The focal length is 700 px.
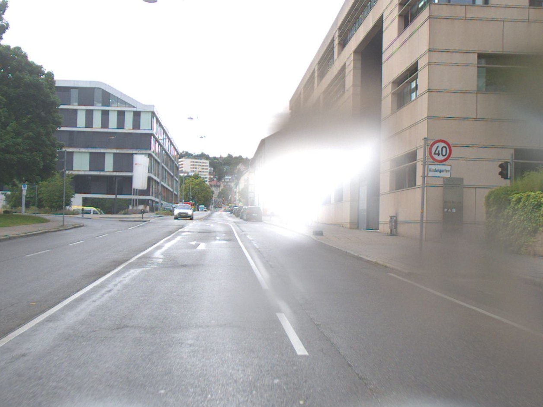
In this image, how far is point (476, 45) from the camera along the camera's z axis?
108 feet

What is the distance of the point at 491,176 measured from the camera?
106 feet

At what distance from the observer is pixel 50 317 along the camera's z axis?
910cm

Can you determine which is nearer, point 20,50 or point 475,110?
point 475,110

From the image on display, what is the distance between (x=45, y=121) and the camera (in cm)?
5266

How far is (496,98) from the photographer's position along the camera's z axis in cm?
3292

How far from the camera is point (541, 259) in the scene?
20.5m

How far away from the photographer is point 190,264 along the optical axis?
690 inches

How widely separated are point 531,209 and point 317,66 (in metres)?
50.9

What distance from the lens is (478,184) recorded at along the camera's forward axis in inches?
1291

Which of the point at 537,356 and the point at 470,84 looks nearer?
the point at 537,356

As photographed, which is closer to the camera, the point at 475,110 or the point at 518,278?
the point at 518,278

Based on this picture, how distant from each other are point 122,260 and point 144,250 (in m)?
3.59

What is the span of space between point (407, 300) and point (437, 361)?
192 inches

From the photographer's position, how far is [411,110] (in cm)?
3561

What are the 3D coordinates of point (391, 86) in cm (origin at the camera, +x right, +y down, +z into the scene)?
(682, -638, 4004)

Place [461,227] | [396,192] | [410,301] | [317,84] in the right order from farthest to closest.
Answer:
[317,84] → [396,192] → [461,227] → [410,301]

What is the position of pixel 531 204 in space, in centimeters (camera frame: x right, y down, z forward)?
(850, 4, 2316)

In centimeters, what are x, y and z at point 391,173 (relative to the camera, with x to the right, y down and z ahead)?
(679, -162, 3978)

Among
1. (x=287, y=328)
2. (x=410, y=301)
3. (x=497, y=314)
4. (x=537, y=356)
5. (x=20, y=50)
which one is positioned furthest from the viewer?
(x=20, y=50)

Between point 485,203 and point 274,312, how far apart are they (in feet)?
60.2

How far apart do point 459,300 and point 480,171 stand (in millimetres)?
21779

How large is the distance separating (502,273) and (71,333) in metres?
12.3
